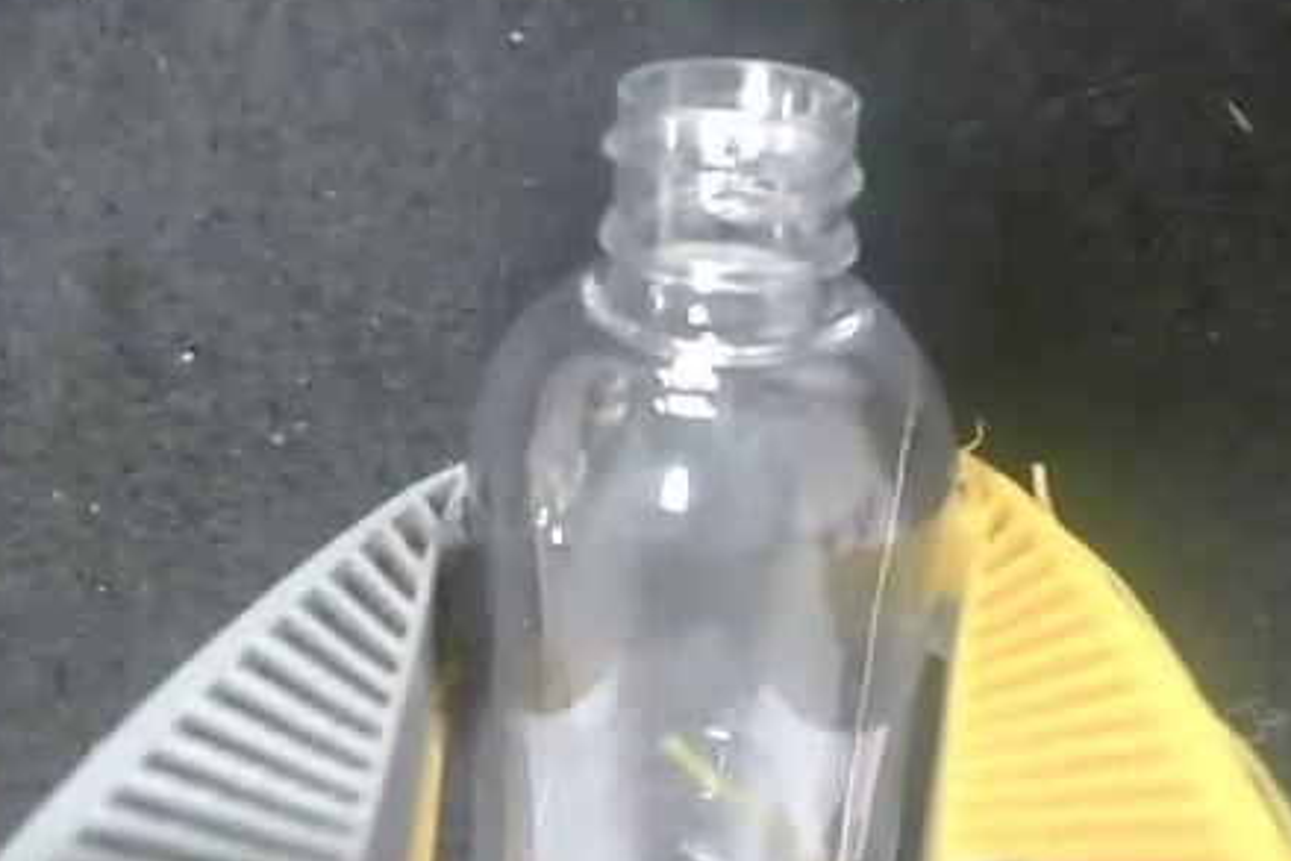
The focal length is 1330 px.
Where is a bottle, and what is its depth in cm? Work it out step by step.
Pixel: (716, 433)
Edges: (483, 548), (933, 548)
Size in the image = 933 − 483 = 450 px
Physical size ≈ 3.7 cm
Distance from the camera = focal length × physical size / size in the image = 1330 × 3.7 / 450 = 10.9 cm
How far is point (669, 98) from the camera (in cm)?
10.3
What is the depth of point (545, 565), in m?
0.107
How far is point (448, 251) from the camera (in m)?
0.118
